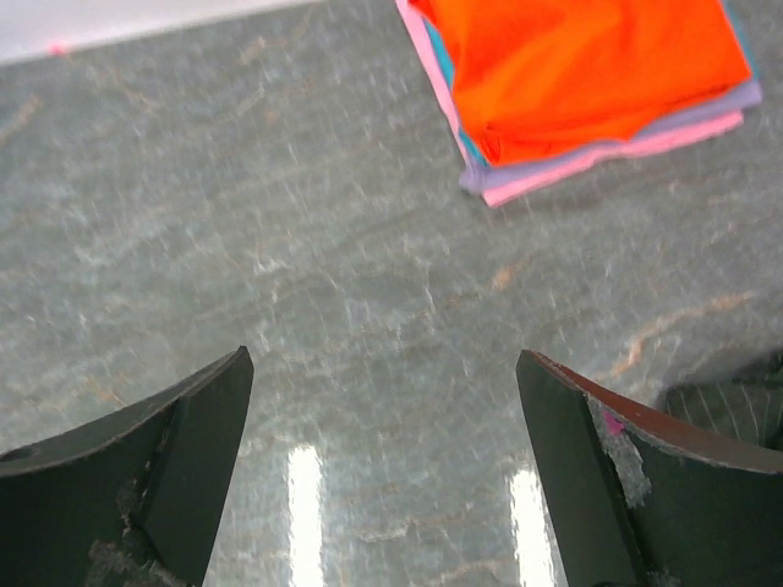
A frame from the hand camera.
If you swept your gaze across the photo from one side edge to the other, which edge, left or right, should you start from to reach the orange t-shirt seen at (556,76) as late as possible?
Left
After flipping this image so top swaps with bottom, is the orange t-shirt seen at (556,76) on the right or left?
Right
